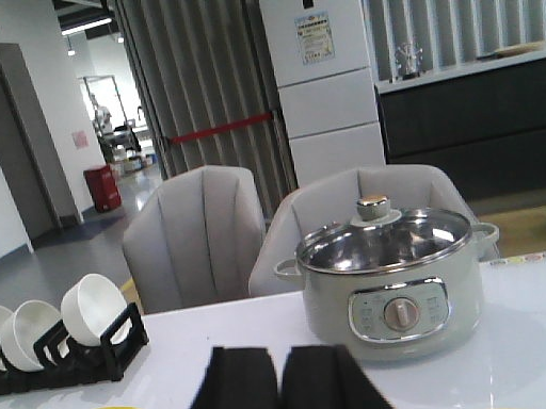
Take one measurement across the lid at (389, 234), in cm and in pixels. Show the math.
True span ≈ 22.8 cm
Endpoints: (308, 234), (470, 234)
Apparent span = 470 - 308 = 162 px
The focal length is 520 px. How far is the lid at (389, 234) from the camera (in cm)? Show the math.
Depth = focal length × true span / apparent span = 520 × 22.8 / 162 = 73.2 cm
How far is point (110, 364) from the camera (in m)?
0.79
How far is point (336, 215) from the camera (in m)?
1.12
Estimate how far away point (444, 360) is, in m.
0.67
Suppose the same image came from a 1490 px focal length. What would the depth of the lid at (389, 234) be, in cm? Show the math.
Depth = focal length × true span / apparent span = 1490 × 22.8 / 162 = 209.7 cm
